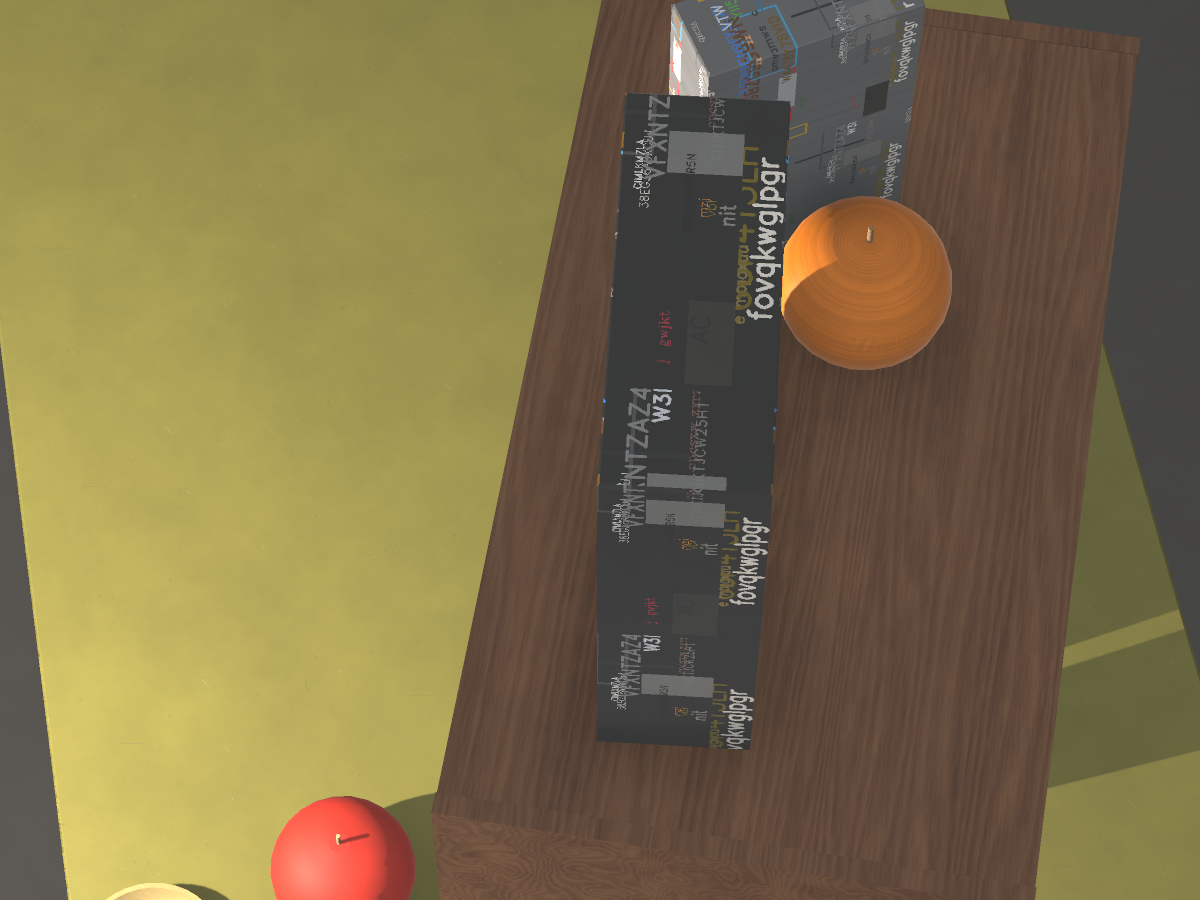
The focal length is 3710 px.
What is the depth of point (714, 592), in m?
1.391
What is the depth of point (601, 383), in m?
1.598
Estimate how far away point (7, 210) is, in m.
2.407
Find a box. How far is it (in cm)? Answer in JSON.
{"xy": [689, 418], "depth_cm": 133.5}
